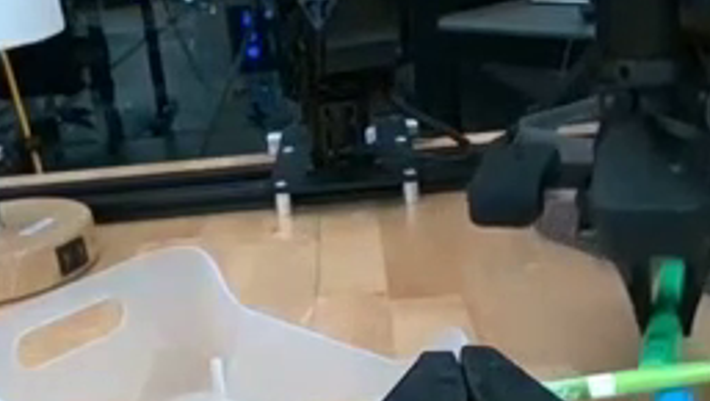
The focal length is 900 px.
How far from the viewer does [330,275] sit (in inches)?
24.55

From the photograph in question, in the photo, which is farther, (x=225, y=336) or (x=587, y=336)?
(x=587, y=336)

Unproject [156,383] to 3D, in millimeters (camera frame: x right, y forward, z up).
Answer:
(-102, 457, -94)

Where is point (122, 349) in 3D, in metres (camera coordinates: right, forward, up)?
(-0.114, 0.442, -0.074)

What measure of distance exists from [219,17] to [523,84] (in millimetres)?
2425

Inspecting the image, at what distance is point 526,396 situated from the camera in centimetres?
8.9

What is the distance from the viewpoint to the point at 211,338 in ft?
1.518

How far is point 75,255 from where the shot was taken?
651mm

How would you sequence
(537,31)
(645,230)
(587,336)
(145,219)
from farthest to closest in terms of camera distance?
(537,31) → (145,219) → (587,336) → (645,230)

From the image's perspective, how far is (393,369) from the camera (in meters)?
0.367

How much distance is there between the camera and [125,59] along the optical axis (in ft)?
11.032

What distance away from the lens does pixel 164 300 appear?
1.486ft

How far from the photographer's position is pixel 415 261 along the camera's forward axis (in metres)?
0.633

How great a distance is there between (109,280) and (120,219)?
0.339 meters

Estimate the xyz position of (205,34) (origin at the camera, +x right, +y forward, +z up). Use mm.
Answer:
(-562, 3429, 625)

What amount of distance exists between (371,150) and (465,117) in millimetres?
523

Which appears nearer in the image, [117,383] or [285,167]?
[117,383]

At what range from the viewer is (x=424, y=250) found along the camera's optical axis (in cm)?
64.8

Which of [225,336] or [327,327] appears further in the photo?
[327,327]

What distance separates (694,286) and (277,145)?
1.518 ft

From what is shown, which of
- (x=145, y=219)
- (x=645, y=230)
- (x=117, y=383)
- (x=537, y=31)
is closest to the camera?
(x=645, y=230)

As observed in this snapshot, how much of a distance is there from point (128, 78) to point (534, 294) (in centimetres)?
299.7

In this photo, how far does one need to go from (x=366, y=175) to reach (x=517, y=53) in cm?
49.7
